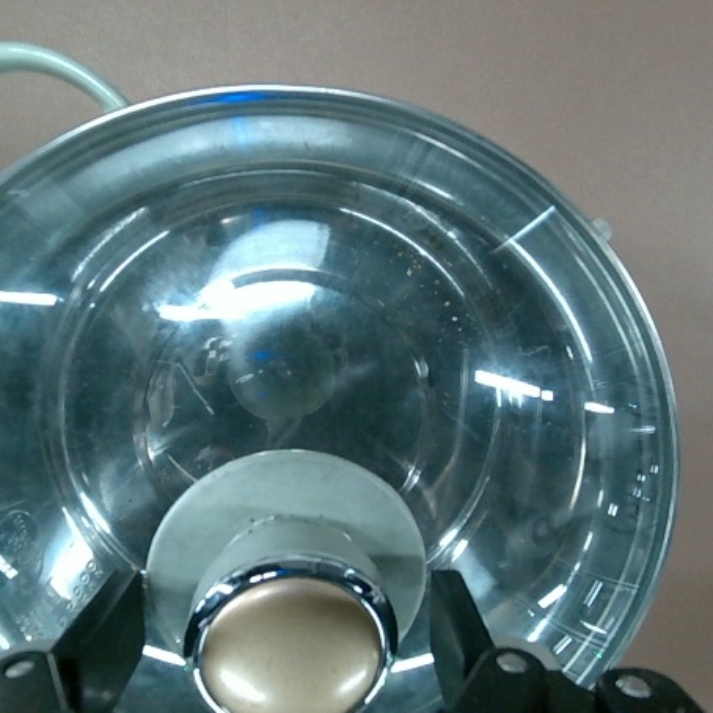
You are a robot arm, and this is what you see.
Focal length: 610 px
### Does the lid fail to be farther from the lens than the tan knob?
No.

### Which way must the camera pan, right or left, for the lid to arrive at the middle of the frame?
Left.

### From the viewpoint of someone looking out from the camera, is the lid on their left or right?
Left.

